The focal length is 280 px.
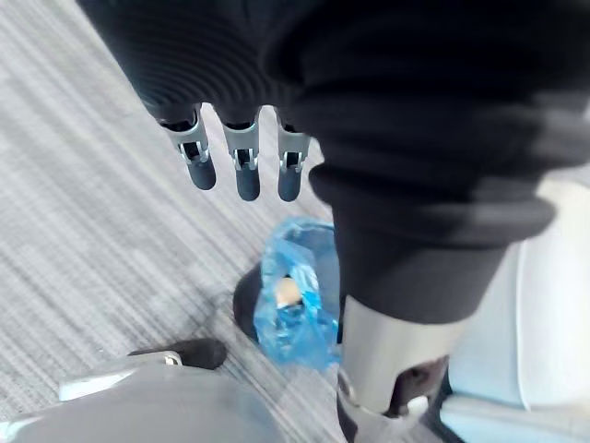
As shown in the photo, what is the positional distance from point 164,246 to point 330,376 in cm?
45.4

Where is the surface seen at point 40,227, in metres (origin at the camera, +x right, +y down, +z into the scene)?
(-0.466, -0.006, 0.503)

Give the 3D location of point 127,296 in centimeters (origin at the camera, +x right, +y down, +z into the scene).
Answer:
(-32.2, 12.2, 52.4)

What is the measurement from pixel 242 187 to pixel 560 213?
2.318 ft

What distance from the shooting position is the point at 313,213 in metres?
0.73

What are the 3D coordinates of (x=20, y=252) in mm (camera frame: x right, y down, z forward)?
(-483, 37, 483)

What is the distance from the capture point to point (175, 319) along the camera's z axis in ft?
1.77

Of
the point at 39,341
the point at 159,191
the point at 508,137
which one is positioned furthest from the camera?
the point at 159,191

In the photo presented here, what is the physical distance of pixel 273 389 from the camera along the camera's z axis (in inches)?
22.56

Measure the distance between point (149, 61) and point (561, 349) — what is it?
67.3 cm

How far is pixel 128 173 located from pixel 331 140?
0.63m

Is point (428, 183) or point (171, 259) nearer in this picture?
point (428, 183)

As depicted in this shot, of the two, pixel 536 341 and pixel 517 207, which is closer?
pixel 517 207

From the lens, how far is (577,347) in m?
0.46

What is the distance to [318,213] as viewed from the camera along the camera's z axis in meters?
0.74

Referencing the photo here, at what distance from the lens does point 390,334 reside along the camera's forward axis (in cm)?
6.0

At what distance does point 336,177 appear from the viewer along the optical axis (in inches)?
2.75

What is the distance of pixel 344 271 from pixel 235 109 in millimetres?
63

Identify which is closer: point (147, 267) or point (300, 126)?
point (300, 126)

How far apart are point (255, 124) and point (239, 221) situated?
0.52m

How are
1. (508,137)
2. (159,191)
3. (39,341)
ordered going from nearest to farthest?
(508,137) → (39,341) → (159,191)

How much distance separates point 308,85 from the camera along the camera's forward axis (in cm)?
6.1

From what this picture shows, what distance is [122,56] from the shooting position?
0.07 m
